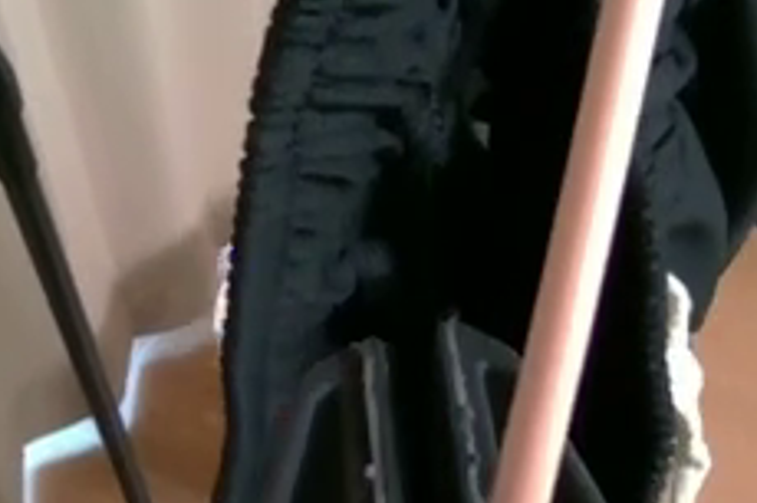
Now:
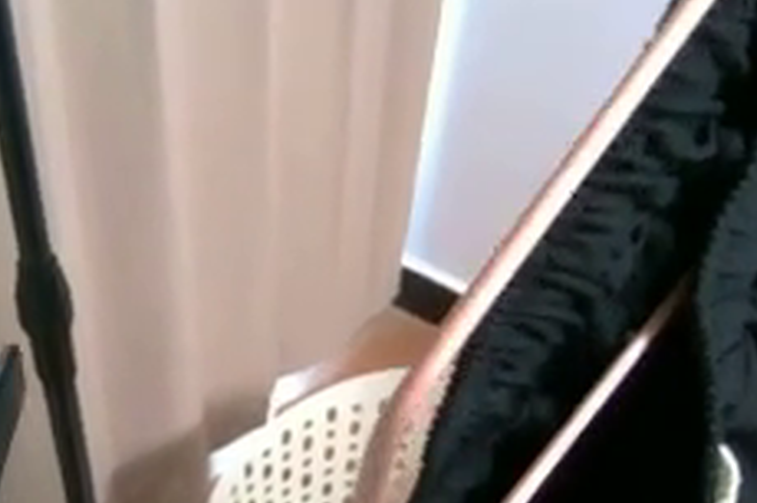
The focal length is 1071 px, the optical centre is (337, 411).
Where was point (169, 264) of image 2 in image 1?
[145, 43]
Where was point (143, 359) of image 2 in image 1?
[130, 152]
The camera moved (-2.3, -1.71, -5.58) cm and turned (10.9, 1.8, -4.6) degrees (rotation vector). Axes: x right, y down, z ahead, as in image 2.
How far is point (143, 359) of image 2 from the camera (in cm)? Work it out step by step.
Same point in image 1: (130, 152)
Lens distortion: small
Without the rotation = (130, 152) rotated by (-10.9, -1.8, 4.6) degrees = (114, 343)
Disparity in x = 114 - 143 = -29 px
Pixels from centre = 114 - 337 = -223 px
Depth = (focal length * move right - pixels from centre * move ahead) / disparity = (1071 * (-2.3) - (-223) * (-5.58)) / (-29) = (-2463.3 - 1244.34) / (-29) = -3707.64 / (-29) = 127.8 cm
